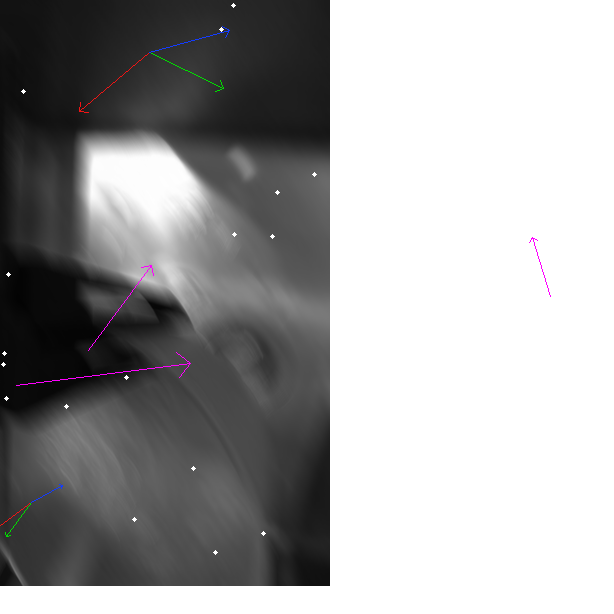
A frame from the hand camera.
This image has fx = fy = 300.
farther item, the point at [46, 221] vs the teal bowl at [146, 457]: The point at [46, 221]
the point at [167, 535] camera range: 5.6 inches
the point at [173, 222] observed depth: 13.6 inches
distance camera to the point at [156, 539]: 5.7 inches
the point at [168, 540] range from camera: 5.6 inches
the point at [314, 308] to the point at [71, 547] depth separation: 7.1 inches
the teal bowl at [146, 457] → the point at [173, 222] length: 10.0 inches
